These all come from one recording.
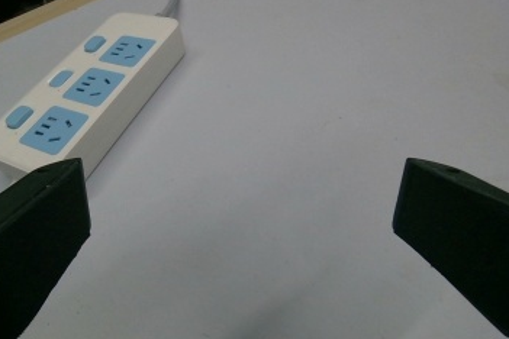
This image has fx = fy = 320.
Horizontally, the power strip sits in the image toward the left.
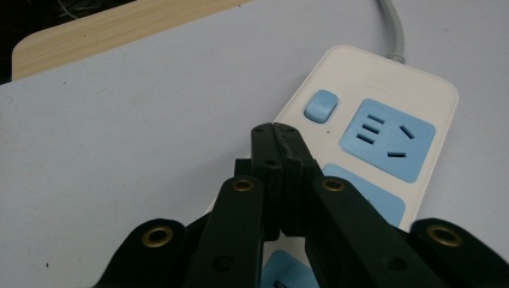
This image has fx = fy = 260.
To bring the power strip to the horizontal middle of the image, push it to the left.
